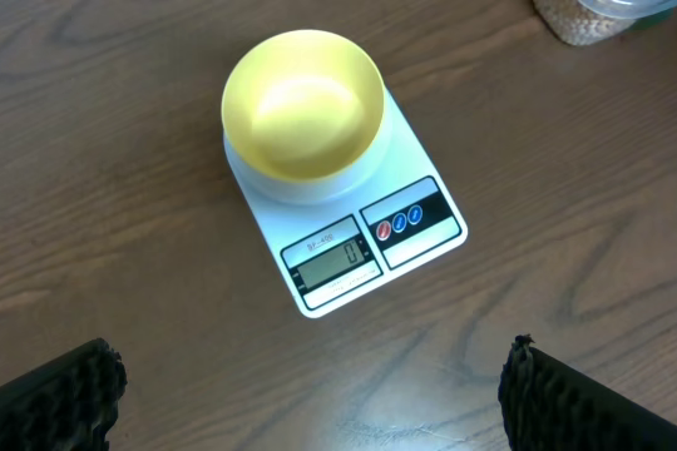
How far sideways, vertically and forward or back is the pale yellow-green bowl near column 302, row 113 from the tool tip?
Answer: Left by 10mm / up by 9mm / forward by 263mm
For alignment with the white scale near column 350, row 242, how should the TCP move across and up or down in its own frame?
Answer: Right by 28mm / down by 85mm
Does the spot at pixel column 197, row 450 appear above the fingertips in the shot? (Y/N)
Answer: N
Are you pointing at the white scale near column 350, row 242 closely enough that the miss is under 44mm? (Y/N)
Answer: N
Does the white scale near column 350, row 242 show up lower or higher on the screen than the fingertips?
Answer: Higher
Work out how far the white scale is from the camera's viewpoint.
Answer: Approx. 331mm
